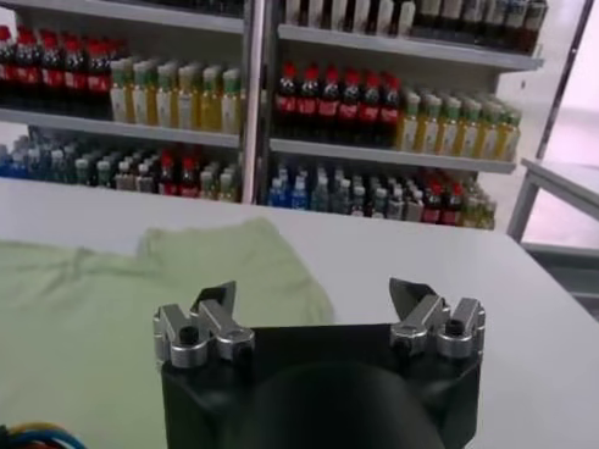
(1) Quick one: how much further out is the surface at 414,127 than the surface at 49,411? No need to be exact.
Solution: Around 1.1m
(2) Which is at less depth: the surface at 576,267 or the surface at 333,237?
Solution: The surface at 333,237
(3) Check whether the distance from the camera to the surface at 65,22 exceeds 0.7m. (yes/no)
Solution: Yes
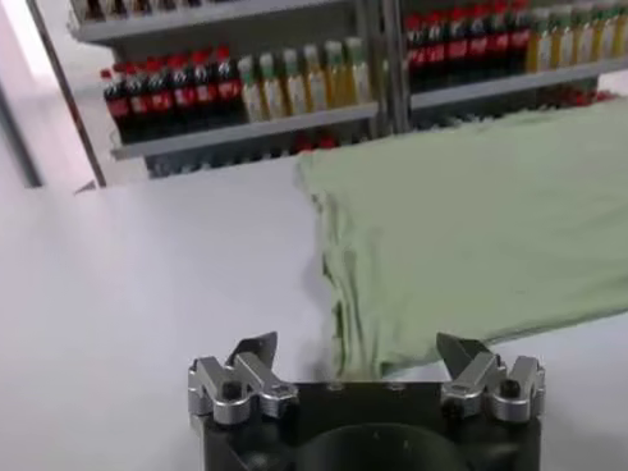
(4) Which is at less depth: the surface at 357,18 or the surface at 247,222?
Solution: The surface at 247,222
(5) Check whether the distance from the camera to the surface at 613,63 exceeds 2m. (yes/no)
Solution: No
